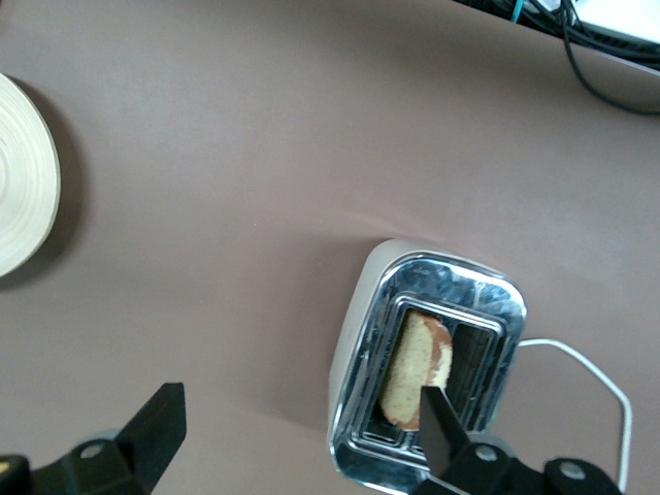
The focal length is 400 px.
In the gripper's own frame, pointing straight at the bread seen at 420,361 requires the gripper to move down.
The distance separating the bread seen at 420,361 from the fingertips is 22 cm.
